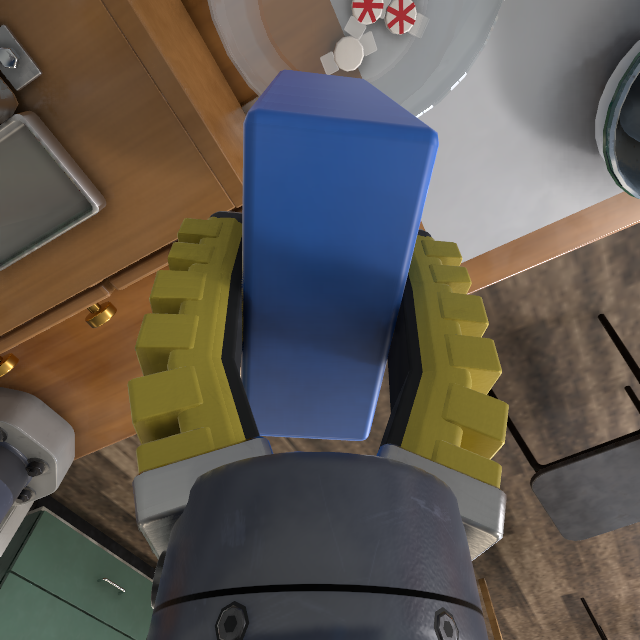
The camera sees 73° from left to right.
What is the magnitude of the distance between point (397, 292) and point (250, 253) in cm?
3.6

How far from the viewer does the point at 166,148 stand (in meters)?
0.249

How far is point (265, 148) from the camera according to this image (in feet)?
0.280

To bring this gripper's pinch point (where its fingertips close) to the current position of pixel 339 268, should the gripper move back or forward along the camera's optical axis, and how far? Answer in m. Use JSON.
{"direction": "back", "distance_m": 0.022}

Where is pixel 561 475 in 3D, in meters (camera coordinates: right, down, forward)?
(0.652, 0.420, 1.173)

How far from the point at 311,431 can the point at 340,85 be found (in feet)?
0.373

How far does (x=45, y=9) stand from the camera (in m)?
0.213

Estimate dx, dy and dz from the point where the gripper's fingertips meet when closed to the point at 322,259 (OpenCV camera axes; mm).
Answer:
(1, -3, -23)

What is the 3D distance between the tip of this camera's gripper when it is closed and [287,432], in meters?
0.045

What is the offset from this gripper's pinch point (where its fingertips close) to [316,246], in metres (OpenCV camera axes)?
(-0.001, -0.006, -0.025)

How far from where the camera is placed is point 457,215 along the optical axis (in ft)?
1.279

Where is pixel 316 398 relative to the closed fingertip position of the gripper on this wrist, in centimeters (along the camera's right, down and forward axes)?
(-0.1, 3.2, 0.0)

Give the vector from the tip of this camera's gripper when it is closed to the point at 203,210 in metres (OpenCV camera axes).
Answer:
(-0.072, -0.057, 0.147)

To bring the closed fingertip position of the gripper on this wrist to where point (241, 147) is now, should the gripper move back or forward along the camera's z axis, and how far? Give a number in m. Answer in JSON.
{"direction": "forward", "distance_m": 0.169}

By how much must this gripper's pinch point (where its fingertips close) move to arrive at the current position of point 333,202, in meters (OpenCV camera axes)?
(0.003, -0.014, -0.031)

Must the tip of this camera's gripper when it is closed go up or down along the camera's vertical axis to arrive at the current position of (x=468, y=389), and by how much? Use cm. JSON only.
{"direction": "down", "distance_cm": 2.4}

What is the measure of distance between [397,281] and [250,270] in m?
0.034

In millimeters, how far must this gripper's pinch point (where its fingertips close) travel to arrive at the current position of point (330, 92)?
54

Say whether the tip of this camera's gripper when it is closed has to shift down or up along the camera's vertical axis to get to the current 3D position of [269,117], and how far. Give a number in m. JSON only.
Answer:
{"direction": "up", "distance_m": 0.028}

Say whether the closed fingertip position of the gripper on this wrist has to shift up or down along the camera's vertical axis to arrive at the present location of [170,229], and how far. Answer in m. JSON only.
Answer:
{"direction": "up", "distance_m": 0.047}
